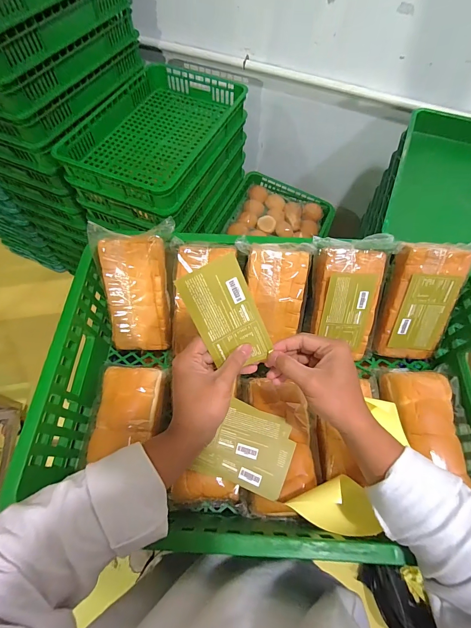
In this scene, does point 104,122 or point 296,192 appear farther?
point 296,192

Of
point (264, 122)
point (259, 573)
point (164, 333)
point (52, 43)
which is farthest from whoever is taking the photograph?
point (264, 122)

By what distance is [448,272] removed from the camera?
1.464 feet

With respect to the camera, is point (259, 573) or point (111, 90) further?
point (111, 90)

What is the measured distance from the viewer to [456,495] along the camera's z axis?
285 millimetres

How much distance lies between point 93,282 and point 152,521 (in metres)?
0.361

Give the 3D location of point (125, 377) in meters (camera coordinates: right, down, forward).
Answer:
(-0.166, 0.096, 0.469)

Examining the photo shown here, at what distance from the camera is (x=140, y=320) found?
506mm

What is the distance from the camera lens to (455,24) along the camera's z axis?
0.913 meters

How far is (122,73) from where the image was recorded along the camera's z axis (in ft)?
3.509

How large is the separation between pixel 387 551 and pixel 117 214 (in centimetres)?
108.8

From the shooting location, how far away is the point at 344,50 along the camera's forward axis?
1.075 metres

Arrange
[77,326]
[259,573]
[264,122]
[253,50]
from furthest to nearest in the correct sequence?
[264,122] → [253,50] → [77,326] → [259,573]

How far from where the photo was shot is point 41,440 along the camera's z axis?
0.396m

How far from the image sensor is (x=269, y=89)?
126.4 centimetres

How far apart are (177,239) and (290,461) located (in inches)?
14.13

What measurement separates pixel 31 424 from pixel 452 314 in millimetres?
610

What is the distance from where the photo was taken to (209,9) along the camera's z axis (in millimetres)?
1135

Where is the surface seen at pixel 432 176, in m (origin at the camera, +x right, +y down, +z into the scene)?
(0.651, -0.455, 1.029)

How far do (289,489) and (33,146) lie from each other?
115.9cm

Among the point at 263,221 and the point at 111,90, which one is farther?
the point at 263,221

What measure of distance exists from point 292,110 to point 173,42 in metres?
0.537

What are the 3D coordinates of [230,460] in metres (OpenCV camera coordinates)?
(-0.007, 0.192, 0.408)
